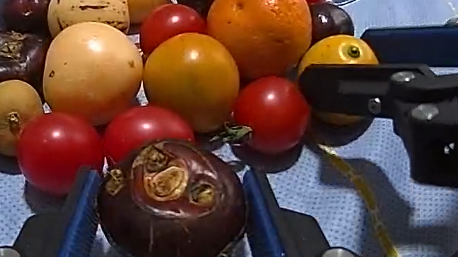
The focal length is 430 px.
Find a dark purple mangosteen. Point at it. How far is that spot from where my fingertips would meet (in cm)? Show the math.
Where the fingertips would meet: at (168, 185), depth ~ 13.1 cm
Dark purple mangosteen: at (171, 213), depth ~ 10.0 cm
Ahead = object depth - fingertip depth = 10.0 - 13.1 = -3.1 cm
Right of the fingertips ~ 0.1 cm
Down from the fingertips ~ -0.1 cm
Total distance = sqrt(ahead**2 + right**2 + down**2) = sqrt((-3.1)**2 + 0.1**2 + (-0.1)**2) = 3.1 cm
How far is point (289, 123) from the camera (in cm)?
15.0
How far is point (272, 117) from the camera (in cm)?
15.0
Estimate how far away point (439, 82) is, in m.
0.105
